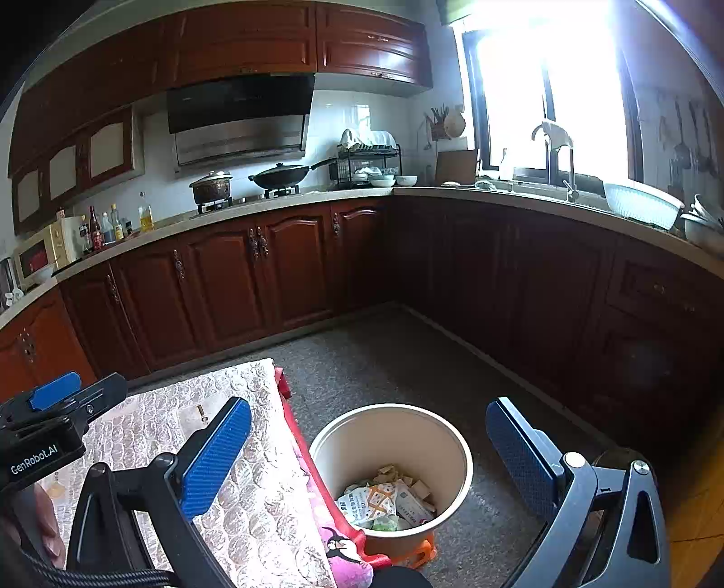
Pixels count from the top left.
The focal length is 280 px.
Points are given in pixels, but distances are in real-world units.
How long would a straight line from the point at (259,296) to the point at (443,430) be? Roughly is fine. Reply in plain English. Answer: Taking depth into account, the point at (259,296) and the point at (443,430) are 4 ft apart.
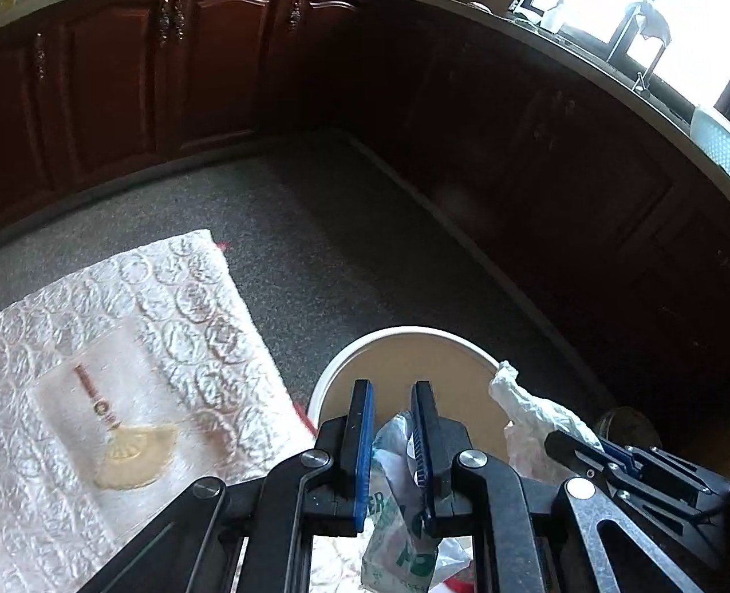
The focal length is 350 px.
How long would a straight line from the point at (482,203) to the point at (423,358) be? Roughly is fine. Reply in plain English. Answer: Taking depth into account, the point at (482,203) and the point at (423,358) are 3 ft apart.
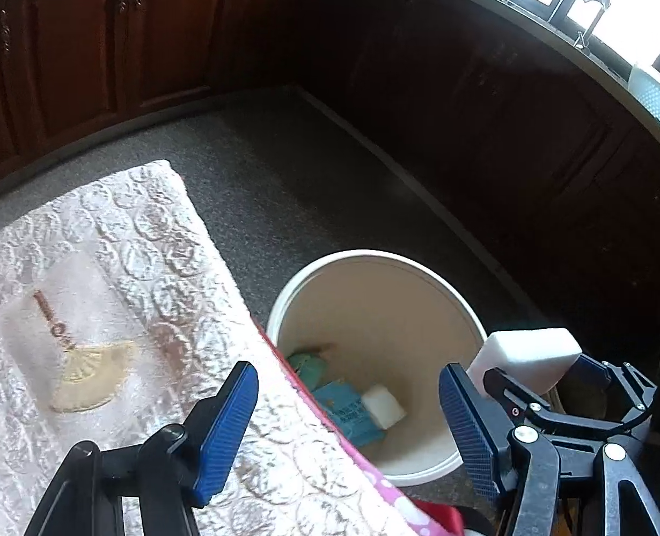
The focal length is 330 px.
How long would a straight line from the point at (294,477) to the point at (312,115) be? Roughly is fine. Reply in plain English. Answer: Taking depth into account, the point at (294,477) and the point at (312,115) are 5 ft apart.
